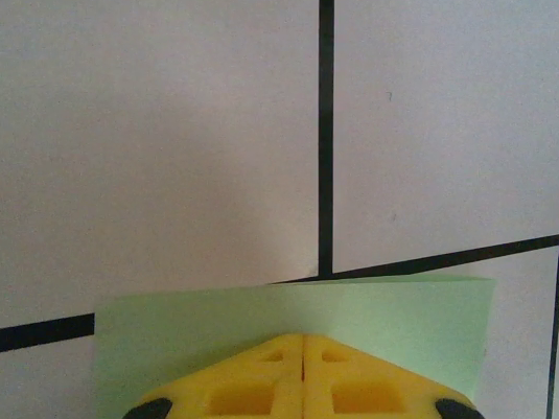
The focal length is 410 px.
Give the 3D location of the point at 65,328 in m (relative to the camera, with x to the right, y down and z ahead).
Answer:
(-0.037, 0.020, 0.072)

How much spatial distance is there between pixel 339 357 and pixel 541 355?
0.344ft

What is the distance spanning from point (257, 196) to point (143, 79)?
3.1cm

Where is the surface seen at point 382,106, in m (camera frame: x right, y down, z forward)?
(0.025, -0.025, 0.098)

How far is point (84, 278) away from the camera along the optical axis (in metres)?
0.073

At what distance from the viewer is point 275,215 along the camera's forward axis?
8.8cm

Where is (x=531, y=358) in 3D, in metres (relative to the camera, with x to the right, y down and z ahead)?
(0.087, 0.052, 0.139)

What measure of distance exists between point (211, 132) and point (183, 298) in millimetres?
32

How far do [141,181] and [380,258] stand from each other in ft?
0.196

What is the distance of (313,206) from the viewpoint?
0.302 feet

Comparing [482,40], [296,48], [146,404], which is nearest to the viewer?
[146,404]

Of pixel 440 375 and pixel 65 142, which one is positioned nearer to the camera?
pixel 65 142

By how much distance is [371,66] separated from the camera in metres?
0.095

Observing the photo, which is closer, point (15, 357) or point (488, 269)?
point (15, 357)

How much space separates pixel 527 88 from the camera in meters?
0.122

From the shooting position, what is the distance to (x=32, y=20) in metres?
0.065

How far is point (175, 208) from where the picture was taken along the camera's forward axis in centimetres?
7.8

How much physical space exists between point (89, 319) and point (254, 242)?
3.3 centimetres

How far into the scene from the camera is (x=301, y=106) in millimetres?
88

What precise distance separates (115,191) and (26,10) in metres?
0.031

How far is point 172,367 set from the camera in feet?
0.268

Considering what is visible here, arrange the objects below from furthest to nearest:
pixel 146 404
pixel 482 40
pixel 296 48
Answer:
pixel 482 40, pixel 296 48, pixel 146 404
